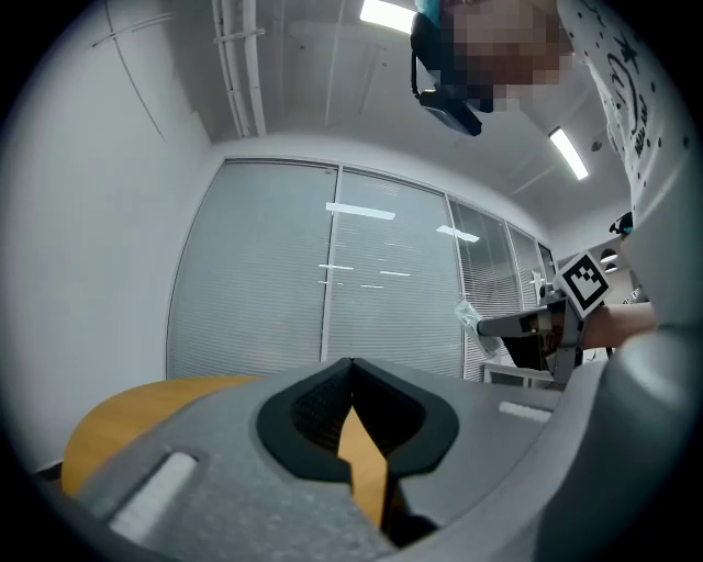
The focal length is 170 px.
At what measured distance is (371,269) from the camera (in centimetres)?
114.3

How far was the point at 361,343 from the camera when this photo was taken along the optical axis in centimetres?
101.3

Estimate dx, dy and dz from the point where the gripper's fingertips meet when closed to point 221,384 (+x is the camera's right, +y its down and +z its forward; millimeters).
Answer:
(-605, 432, 460)

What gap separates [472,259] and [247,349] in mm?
1998

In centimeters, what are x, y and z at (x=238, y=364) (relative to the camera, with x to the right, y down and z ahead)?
(-68.0, 52.0, 82.8)

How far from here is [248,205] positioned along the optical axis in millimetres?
1074

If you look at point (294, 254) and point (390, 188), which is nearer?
point (294, 254)

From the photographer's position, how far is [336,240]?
3.738 ft

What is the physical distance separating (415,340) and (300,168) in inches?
65.78

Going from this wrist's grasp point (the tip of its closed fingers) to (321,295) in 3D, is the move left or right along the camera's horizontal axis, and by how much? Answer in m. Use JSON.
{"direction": "left", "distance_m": 0.196}

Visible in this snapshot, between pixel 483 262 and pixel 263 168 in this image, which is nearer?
pixel 263 168

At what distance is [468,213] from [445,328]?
4.411 feet

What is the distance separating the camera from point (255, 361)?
0.856 meters

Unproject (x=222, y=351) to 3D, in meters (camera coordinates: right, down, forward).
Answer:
(-0.791, 0.446, 0.822)

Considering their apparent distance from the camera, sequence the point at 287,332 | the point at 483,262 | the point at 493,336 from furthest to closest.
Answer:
the point at 483,262
the point at 287,332
the point at 493,336

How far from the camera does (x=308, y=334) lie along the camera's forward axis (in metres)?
0.963

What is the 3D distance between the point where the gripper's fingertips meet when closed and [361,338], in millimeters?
967

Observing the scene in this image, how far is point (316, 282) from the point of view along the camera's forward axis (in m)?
1.048

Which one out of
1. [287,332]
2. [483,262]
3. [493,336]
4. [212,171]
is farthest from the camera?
[483,262]

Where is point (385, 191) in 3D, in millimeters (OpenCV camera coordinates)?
(301, -784, 1354)

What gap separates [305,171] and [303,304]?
1114 millimetres

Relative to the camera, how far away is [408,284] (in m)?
1.177

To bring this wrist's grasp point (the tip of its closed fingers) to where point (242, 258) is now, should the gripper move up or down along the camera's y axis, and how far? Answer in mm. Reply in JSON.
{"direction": "up", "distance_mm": 194}

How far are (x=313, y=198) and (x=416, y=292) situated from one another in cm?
106.7

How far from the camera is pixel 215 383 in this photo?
564 millimetres

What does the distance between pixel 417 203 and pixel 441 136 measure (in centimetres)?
154.6
